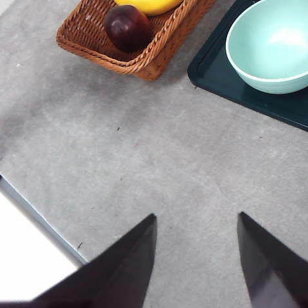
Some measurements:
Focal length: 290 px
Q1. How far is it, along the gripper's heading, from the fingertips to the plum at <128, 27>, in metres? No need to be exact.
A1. 0.34 metres more.

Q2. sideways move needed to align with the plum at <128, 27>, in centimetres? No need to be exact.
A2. Just about 9 centimetres left.

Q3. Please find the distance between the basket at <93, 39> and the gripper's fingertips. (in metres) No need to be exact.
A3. 0.44 metres.

